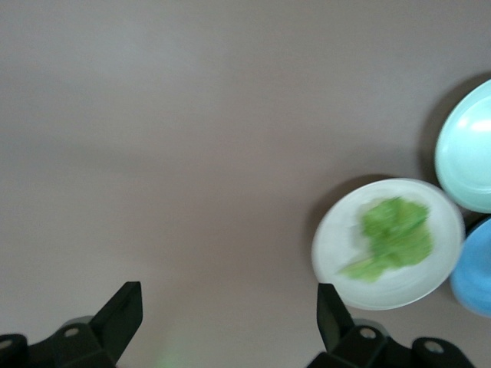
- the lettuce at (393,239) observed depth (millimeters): 466
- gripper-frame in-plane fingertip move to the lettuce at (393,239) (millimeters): right: 240, down: 46
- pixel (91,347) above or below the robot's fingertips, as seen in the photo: below
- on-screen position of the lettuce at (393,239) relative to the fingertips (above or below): above
